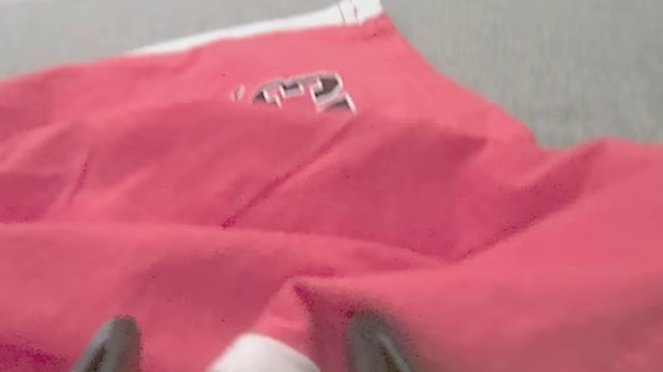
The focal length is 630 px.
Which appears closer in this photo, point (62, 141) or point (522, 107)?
point (62, 141)

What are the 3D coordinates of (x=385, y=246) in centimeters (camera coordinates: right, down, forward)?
(1.1, 1.3, 13.5)

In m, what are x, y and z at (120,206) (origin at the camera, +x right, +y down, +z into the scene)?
(-0.055, 0.005, 0.158)

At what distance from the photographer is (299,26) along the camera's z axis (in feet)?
0.96

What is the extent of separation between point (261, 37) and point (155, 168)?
0.398ft

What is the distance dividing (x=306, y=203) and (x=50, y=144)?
0.267ft

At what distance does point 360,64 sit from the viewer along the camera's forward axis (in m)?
0.24

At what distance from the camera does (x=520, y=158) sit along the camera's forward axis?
15.7 centimetres

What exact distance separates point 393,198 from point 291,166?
2.6cm

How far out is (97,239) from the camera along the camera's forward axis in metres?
0.13

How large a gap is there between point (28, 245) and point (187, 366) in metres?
0.05

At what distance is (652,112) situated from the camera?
21.7 centimetres

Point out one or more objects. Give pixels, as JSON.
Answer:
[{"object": "red shorts", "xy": [55, 210]}]

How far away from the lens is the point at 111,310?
12.5 centimetres

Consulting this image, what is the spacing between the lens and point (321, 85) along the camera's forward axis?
0.730 feet

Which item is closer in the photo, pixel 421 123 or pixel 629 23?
pixel 421 123

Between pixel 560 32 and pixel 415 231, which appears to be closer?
pixel 415 231

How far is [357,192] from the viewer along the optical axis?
0.502 ft
